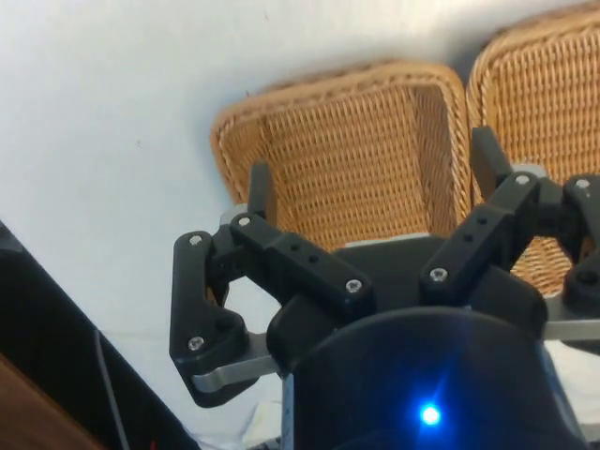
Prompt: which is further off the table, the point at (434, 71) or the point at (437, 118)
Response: the point at (434, 71)

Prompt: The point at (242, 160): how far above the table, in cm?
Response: 4.4 cm

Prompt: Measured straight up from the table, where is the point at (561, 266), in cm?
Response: 4.1 cm

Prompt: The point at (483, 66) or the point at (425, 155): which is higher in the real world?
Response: the point at (483, 66)

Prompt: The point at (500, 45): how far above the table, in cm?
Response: 6.0 cm

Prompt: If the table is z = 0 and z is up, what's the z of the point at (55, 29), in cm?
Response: 0.0 cm

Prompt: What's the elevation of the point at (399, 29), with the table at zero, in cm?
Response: 0.0 cm

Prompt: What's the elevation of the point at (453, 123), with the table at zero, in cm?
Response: 5.7 cm

